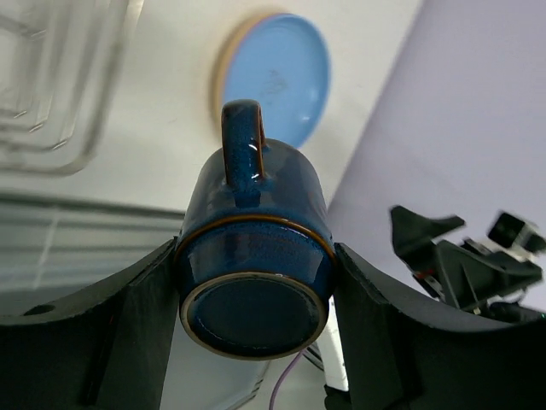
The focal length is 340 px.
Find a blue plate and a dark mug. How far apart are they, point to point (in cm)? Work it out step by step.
Blue plate: pixel (279, 64), depth ≈ 46.9 cm
Dark mug: pixel (254, 256), depth ≈ 10.3 cm
Difference in the image plane ≈ 21.7 cm
Depth difference = 46.9 - 10.3 = 36.6 cm
Distance = sqrt(difference in the image plane^2 + depth difference^2) = sqrt(21.7^2 + 36.6^2) = 42.5 cm
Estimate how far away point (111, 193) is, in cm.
37.9
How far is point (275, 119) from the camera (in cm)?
51.2
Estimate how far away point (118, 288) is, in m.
0.091
